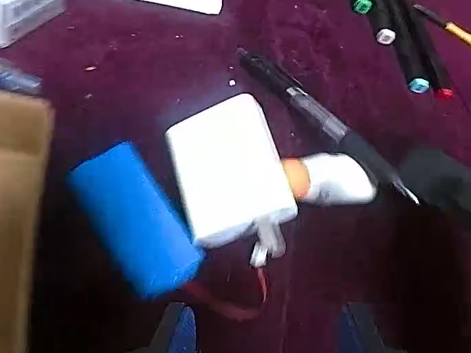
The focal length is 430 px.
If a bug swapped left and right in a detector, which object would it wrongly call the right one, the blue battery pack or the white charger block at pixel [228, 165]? the blue battery pack
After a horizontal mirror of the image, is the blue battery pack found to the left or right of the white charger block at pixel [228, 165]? right
